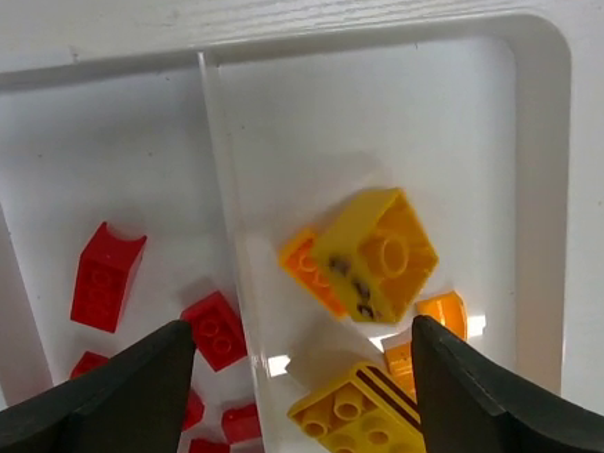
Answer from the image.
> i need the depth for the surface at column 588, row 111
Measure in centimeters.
It's roughly 19.0 cm from the lens.
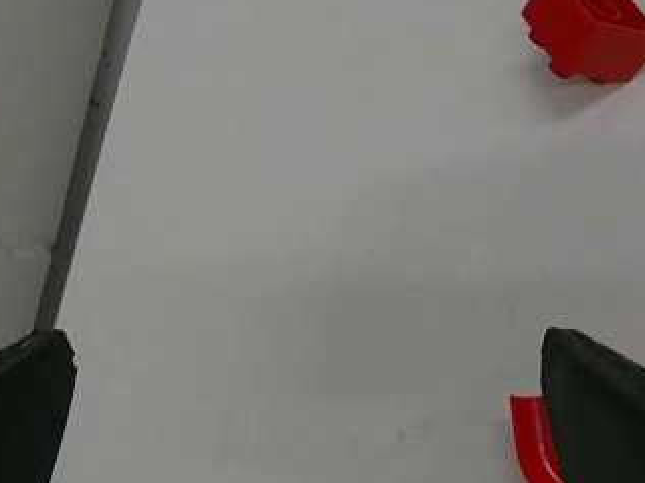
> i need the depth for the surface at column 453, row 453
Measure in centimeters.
It's roughly 25.0 cm from the lens.
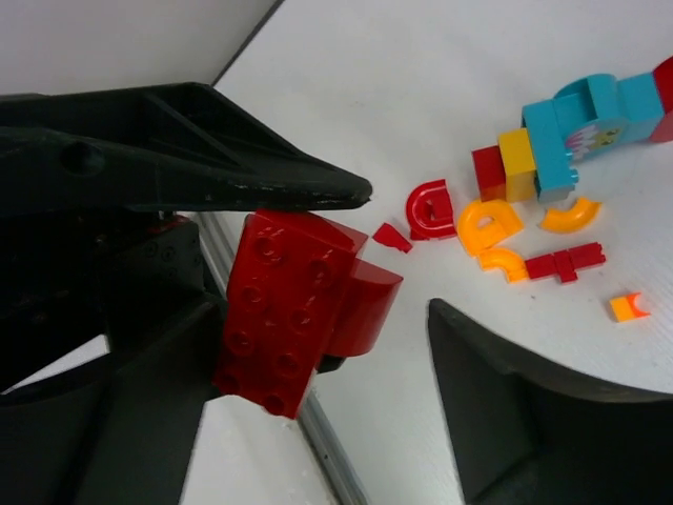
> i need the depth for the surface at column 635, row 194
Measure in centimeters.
It's roughly 29.3 cm from the lens.
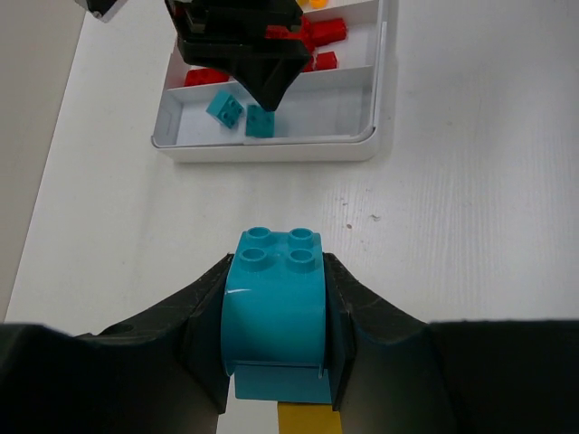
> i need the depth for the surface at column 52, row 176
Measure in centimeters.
It's roughly 53.5 cm from the lens.
